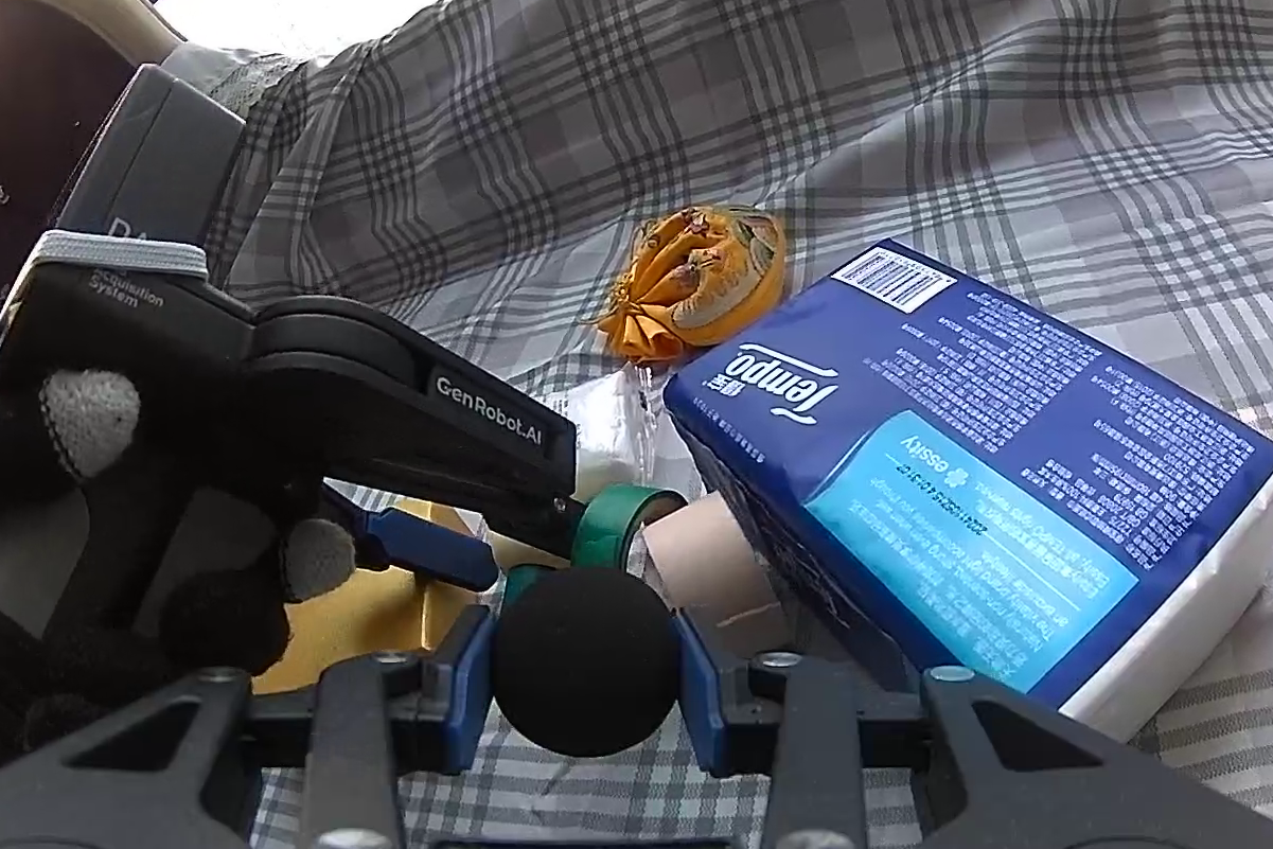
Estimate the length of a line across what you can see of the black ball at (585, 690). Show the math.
Real size ≈ 2.8 cm
Edge pixels: (585, 568), (585, 757)
Size in pixels = 757 - 568 = 189 px
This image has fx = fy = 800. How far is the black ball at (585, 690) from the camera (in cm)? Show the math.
Distance = focal length × real size / size in pixels = 800 × 2.8 / 189 = 11.9 cm
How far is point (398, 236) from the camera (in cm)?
56.7
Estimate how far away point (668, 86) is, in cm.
45.3
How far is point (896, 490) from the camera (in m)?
0.175
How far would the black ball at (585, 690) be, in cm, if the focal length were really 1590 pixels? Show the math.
Distance = focal length × real size / size in pixels = 1590 × 2.8 / 189 = 23.6 cm
